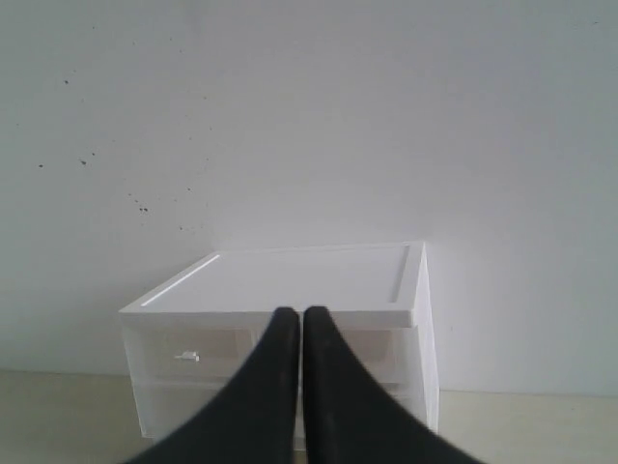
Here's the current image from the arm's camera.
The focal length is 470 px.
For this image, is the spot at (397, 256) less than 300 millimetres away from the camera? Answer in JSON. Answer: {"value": false}
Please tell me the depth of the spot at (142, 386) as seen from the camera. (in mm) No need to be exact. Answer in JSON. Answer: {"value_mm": 597}
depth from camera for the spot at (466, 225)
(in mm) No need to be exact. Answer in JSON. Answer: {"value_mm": 674}
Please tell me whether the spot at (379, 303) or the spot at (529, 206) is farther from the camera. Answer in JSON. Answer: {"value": "spot at (529, 206)"}
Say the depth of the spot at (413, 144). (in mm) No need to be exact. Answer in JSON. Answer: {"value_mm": 668}
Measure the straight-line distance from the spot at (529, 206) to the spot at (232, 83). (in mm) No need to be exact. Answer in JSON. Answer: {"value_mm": 459}
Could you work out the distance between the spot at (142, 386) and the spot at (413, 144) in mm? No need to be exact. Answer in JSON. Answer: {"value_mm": 477}
